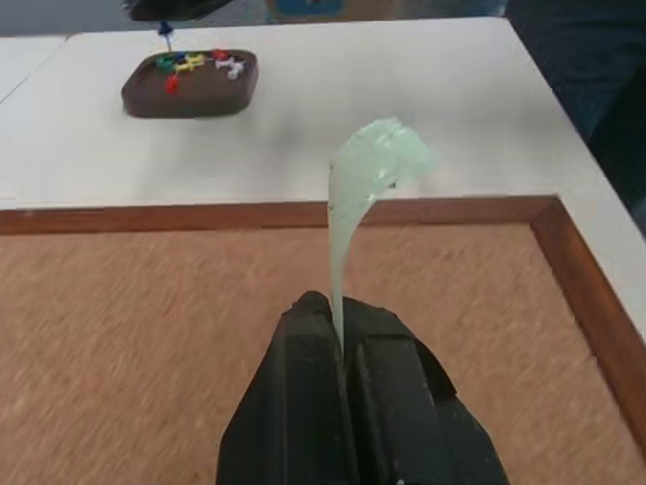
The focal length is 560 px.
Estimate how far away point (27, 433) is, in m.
0.18
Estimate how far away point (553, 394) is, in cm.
17.5
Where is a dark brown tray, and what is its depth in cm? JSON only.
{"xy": [188, 102], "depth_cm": 36.6}
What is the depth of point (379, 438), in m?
0.06
